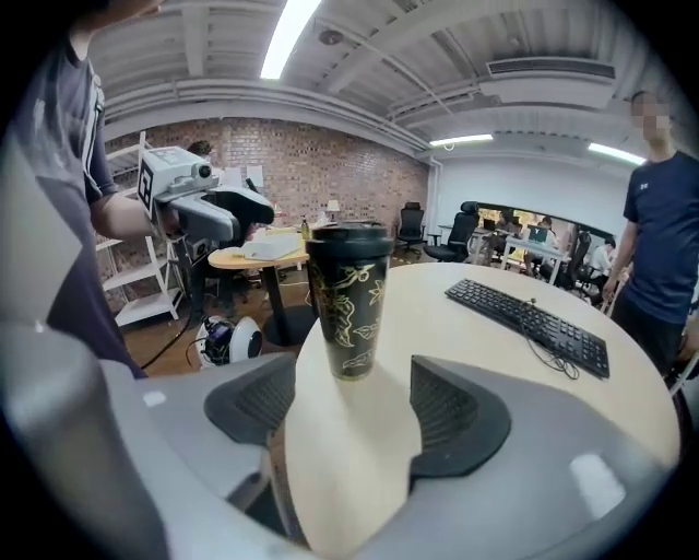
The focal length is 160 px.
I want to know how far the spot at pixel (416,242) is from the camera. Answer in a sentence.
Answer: It's 3.31 m away.
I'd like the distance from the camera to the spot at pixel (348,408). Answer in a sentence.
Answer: The depth is 0.17 m.
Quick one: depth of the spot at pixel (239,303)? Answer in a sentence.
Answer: The depth is 1.76 m.
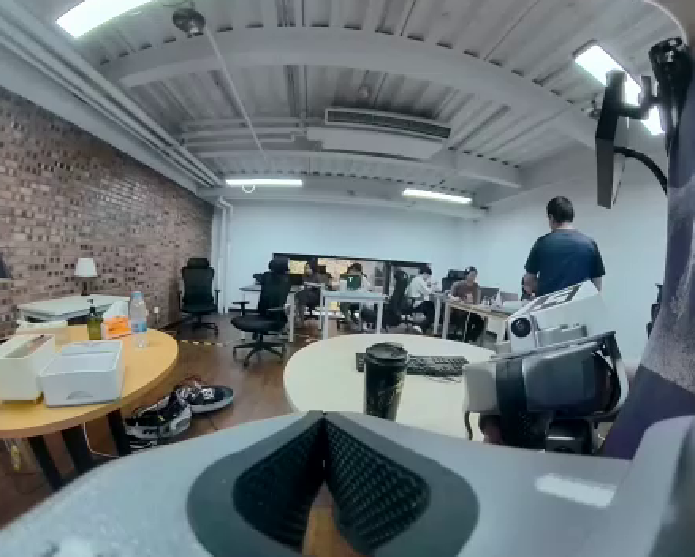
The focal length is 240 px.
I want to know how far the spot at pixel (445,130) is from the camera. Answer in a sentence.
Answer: It's 2.45 m away.
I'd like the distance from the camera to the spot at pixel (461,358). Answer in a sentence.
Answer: The depth is 0.94 m.
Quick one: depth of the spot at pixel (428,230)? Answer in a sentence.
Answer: The depth is 4.78 m.
